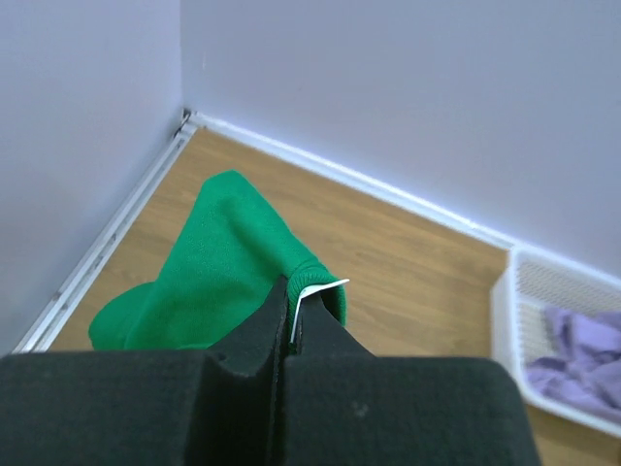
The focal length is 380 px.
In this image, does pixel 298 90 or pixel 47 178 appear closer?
pixel 47 178

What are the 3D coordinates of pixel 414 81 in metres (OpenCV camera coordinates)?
(0.155, -0.240, 0.576)

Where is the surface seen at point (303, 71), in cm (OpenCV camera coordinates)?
(-1.7, -27.1, 61.5)

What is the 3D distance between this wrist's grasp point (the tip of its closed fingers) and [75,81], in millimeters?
423

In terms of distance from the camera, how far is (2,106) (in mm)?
341

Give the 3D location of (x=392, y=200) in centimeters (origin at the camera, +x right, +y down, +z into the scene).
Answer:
(15.6, -7.5, 75.0)

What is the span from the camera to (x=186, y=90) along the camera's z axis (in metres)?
0.706

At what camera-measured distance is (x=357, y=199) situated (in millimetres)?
726

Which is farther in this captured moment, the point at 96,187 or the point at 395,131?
the point at 395,131

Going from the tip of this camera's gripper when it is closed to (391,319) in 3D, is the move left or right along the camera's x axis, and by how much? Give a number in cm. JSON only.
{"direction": "right", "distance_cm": 13.3}

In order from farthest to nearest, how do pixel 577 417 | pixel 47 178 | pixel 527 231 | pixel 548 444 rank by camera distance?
1. pixel 527 231
2. pixel 548 444
3. pixel 577 417
4. pixel 47 178

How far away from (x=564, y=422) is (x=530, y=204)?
375mm

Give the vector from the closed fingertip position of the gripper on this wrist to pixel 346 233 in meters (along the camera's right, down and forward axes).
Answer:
(0.066, -0.025, 0.529)

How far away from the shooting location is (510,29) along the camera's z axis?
0.487m

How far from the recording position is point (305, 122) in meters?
0.695

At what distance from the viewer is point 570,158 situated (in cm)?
60.9

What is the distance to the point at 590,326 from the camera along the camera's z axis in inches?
26.25

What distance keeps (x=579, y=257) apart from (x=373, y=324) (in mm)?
503

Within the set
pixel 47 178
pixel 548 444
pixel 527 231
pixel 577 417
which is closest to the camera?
pixel 47 178

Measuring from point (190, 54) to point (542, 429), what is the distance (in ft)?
2.758

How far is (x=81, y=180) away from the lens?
0.498 metres

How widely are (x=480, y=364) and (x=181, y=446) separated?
2.7 cm

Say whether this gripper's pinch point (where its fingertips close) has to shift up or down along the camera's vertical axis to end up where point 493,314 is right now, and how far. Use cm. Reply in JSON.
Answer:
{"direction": "down", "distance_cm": 11.9}

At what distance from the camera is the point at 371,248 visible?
0.677 m

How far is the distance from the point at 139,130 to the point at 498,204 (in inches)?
25.76

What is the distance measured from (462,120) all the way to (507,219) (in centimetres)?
25.6

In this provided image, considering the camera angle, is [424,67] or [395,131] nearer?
[424,67]
